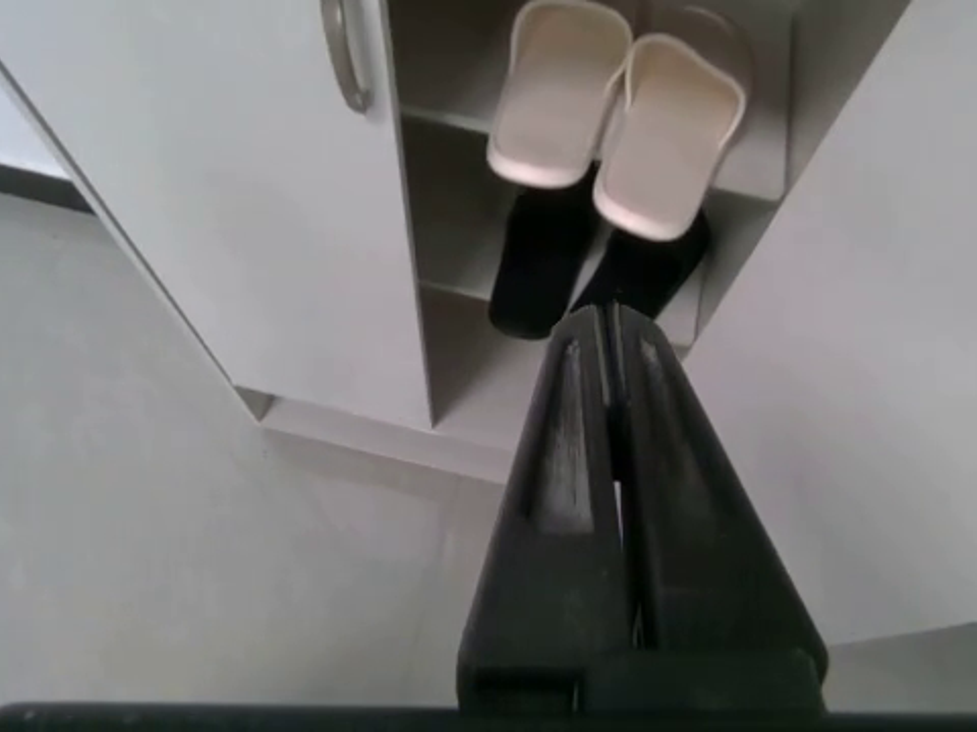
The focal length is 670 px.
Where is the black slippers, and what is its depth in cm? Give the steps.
Position in the image: (530, 275)
Endpoints: (506, 232), (584, 263)
Size in pixels = √((584 - 506)² + (263 - 232)²) = 84 px
Real size ≈ 9.2 cm
Depth = focal length · real size / size in pixels = 670 · 9.2 / 84 = 73.4 cm
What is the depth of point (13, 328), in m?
1.046
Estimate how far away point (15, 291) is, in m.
1.065
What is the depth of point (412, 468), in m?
1.021
